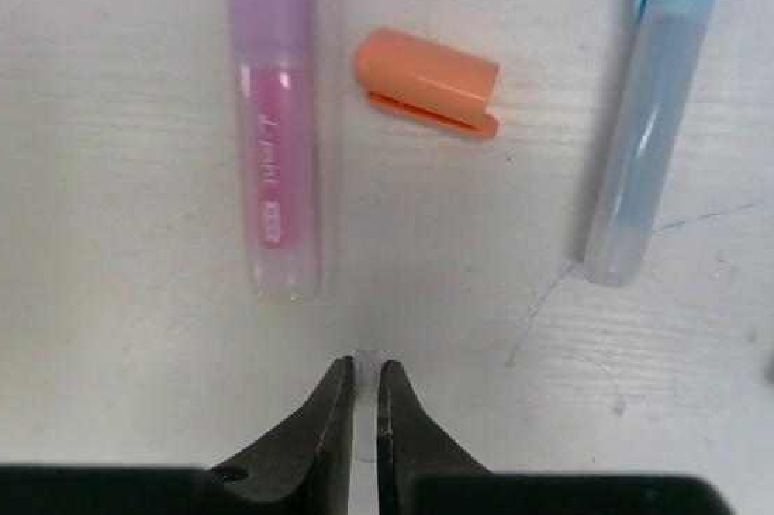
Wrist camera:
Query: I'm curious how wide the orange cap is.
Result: Roughly 2.1 cm.
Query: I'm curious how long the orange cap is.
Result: Maybe 4.0 cm.
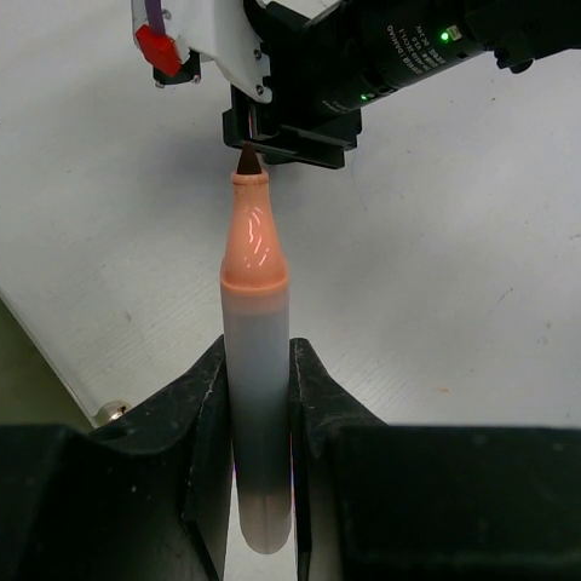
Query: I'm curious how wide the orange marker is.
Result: Roughly 1.4 cm.
